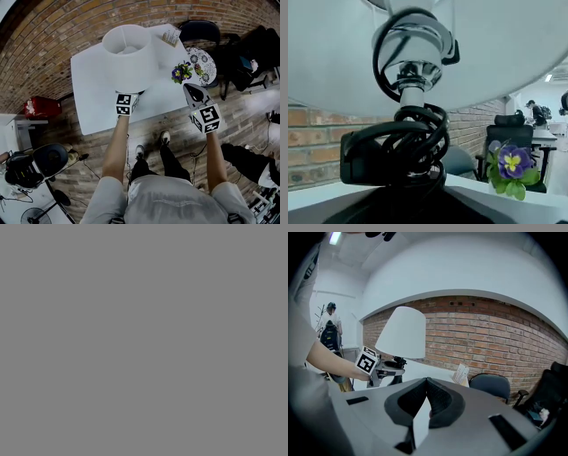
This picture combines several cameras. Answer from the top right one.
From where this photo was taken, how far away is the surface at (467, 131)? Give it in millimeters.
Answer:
1150 millimeters, roughly.
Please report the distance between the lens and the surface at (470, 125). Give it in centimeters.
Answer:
That's 120.3 centimeters.
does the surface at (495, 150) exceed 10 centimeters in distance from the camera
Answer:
yes
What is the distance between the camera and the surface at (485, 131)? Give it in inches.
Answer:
Estimated at 62.0 inches.
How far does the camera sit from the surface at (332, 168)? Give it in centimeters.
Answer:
I'd say 35.3 centimeters.
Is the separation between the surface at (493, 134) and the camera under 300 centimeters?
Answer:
yes
